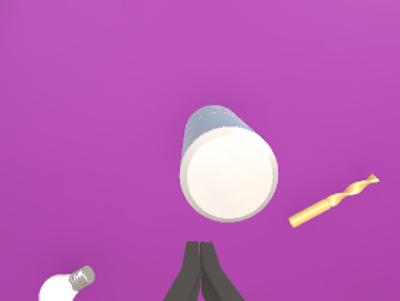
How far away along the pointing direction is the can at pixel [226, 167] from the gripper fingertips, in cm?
About 1.7 centimeters.
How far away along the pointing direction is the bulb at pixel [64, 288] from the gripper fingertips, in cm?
About 12.7 centimeters.
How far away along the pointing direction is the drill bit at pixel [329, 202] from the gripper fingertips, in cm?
About 14.2 centimeters.
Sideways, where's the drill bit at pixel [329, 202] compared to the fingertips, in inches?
5.2 inches to the right to line up with the drill bit at pixel [329, 202].
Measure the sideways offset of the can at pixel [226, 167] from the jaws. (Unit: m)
0.015 meters to the right, more or less.
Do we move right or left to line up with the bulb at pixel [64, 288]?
Left!
